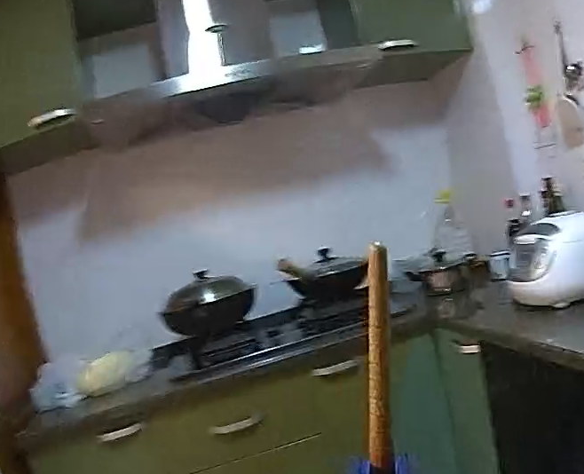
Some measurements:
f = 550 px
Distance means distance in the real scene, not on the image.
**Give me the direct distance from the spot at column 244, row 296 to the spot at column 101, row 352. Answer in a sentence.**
The distance is about 0.66m.

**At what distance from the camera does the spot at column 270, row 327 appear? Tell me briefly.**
Somewhere near 1.80m.

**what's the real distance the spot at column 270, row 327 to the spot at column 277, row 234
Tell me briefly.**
About 0.41m apart.

